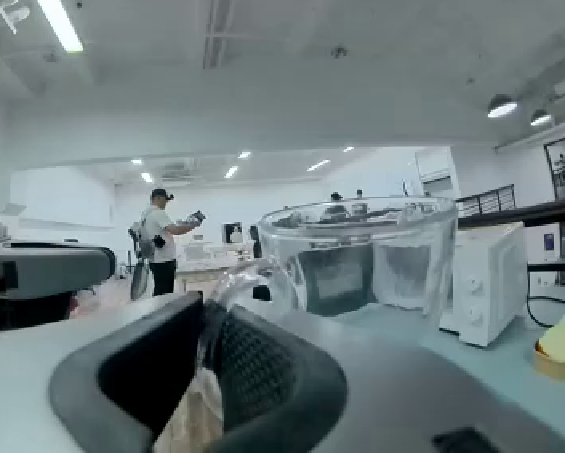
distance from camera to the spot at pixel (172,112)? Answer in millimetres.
2594 millimetres
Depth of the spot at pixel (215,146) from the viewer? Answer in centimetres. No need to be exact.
285 centimetres
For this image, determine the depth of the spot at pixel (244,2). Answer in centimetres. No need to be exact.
183 centimetres
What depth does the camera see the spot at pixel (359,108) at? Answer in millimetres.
3407 millimetres
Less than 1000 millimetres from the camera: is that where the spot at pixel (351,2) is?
no
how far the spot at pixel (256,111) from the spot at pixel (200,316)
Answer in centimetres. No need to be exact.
327 centimetres
